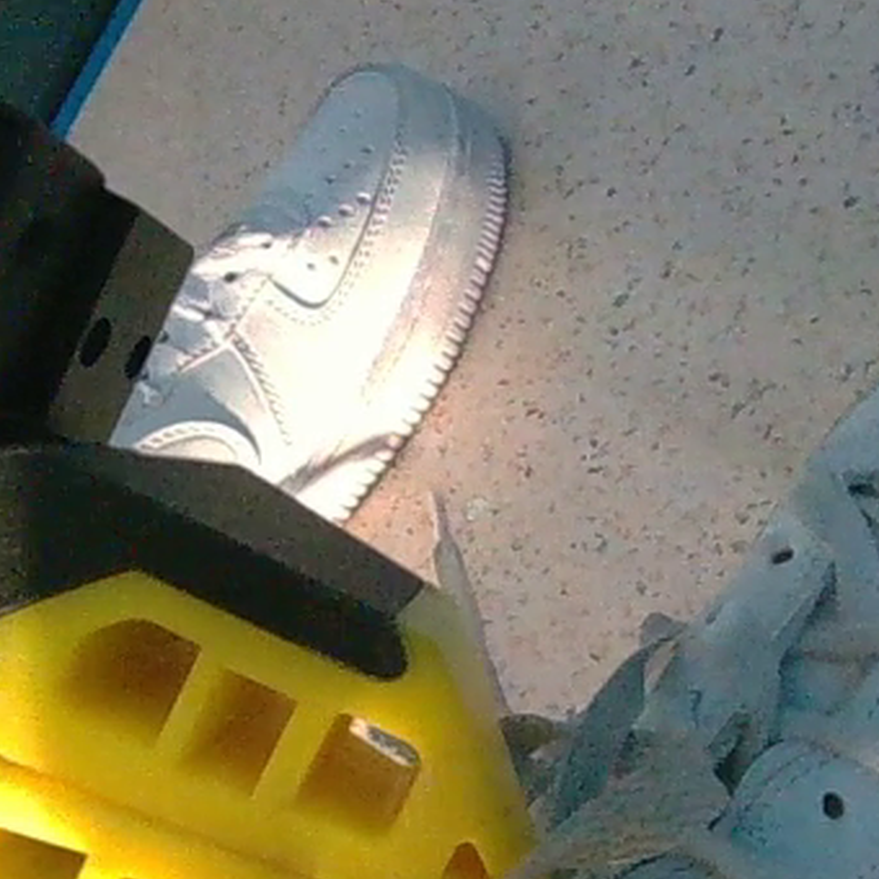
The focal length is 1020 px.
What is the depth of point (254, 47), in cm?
48.2
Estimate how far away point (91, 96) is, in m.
0.606
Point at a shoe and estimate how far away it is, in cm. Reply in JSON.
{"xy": [314, 337], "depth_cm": 29.2}
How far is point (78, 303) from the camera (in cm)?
11.9
